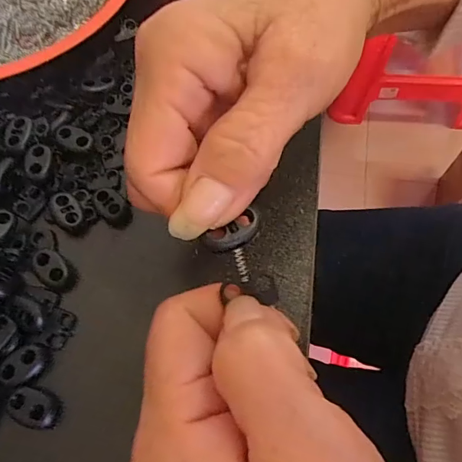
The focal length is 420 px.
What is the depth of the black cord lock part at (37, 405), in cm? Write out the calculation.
Edge pixels: (5, 408), (63, 408)
Actual span ≈ 2.5 cm
Apparent span = 63 - 5 = 58 px
Distance from the camera = focal length · actual span / apparent span = 420 · 2.5 / 58 = 18.1 cm
